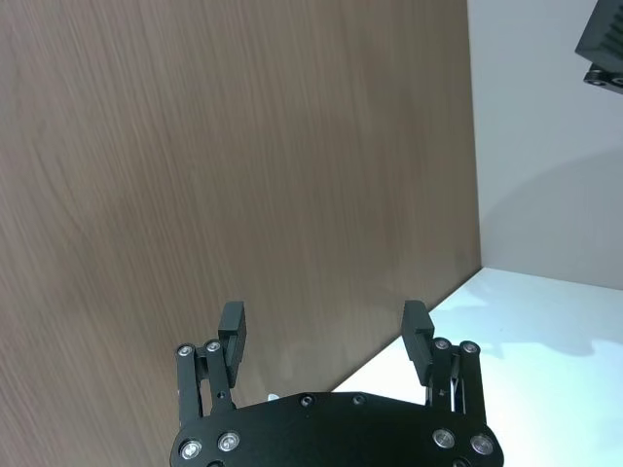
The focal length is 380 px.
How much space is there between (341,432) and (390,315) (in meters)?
0.49

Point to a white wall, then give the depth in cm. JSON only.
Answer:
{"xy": [545, 165], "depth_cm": 64.0}

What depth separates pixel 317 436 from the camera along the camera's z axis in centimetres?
12.3

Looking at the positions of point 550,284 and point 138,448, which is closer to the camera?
point 138,448

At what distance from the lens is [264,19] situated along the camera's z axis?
0.39 metres

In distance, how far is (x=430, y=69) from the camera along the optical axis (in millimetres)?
591

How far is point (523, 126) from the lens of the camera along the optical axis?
0.64 meters

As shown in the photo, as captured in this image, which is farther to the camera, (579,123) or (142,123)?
(579,123)

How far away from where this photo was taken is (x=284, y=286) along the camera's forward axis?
0.45 meters

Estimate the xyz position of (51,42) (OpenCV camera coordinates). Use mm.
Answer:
(-188, -140, 275)

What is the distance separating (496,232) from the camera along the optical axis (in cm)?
75.3

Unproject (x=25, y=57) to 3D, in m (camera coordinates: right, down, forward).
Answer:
(-0.200, -0.125, 0.266)

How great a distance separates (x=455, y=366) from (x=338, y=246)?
0.35 m

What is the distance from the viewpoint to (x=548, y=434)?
403mm

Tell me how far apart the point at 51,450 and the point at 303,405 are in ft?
0.96

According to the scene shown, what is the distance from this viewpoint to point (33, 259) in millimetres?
283

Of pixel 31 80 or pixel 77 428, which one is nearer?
pixel 31 80

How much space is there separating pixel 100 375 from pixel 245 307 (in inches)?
5.82
